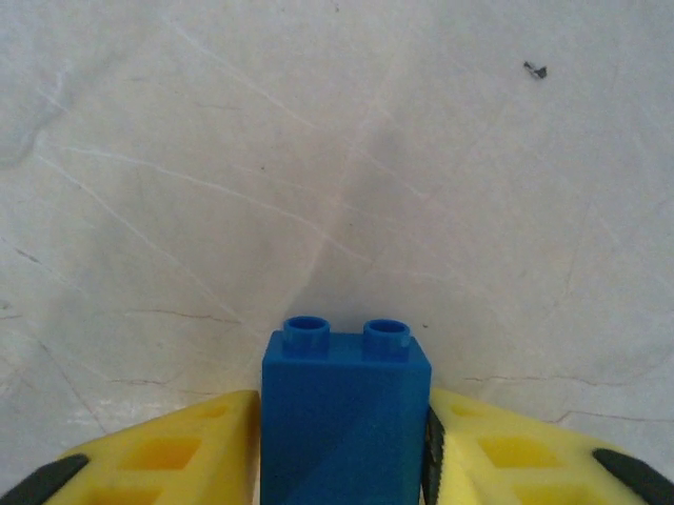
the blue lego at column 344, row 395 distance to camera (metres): 0.075
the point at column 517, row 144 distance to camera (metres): 0.084
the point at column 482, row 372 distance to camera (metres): 0.093
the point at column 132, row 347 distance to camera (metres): 0.091
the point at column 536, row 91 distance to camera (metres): 0.082
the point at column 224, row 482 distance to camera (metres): 0.065
